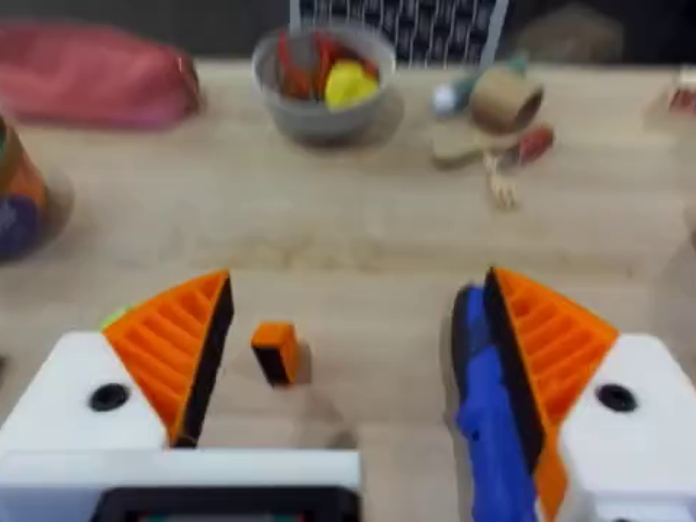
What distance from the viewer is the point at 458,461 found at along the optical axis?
0.392m

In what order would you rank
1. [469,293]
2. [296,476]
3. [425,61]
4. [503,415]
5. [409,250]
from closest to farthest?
1. [296,476]
2. [503,415]
3. [469,293]
4. [409,250]
5. [425,61]

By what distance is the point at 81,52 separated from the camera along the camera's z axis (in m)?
0.565

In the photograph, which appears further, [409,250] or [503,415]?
[409,250]

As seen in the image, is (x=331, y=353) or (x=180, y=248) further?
(x=180, y=248)

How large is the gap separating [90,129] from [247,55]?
1.773m

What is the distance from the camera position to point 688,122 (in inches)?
23.43

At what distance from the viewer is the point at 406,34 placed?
153.3 centimetres

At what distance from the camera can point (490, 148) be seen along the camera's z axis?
0.563 metres

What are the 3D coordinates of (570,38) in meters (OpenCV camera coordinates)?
(0.738, -0.739, 1.743)

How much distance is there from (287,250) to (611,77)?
45.7cm

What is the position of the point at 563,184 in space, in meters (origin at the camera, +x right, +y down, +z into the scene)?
(0.221, -0.078, 0.543)

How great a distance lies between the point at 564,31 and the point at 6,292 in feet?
5.896

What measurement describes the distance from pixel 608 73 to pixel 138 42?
21.49 inches

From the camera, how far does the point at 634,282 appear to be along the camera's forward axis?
0.475m

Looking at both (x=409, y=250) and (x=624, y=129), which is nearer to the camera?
(x=409, y=250)

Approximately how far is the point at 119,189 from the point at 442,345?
364 millimetres

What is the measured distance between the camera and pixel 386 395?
0.421 meters

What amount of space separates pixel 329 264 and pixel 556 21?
161.3 centimetres

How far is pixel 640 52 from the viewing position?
171.9 centimetres

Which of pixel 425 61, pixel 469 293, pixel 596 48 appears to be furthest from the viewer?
pixel 596 48

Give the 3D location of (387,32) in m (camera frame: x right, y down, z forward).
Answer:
(0.117, -0.672, 1.548)

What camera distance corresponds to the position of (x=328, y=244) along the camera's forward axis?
505 mm
